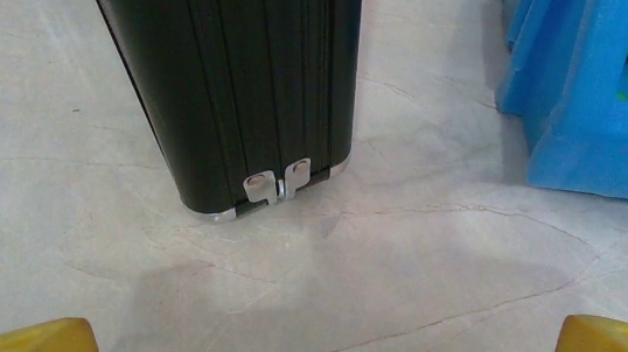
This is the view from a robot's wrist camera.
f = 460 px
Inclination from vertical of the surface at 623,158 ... 12°
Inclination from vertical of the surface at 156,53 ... 1°
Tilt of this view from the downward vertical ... 39°
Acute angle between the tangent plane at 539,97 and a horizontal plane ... 83°
